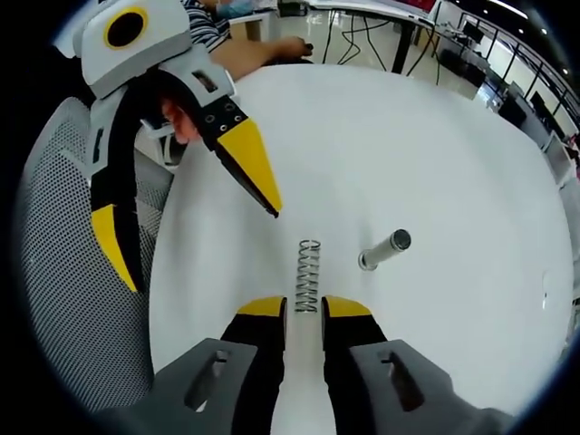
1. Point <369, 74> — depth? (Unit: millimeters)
The camera is 271 millimeters from point <369, 74>.
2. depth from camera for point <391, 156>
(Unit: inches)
Its depth is about 7.2 inches.
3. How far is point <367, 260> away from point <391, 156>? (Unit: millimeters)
About 121 millimeters.
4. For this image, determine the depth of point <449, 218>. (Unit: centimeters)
15.0 centimeters, roughly.
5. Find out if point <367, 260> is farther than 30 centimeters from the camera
no
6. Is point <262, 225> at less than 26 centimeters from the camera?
yes
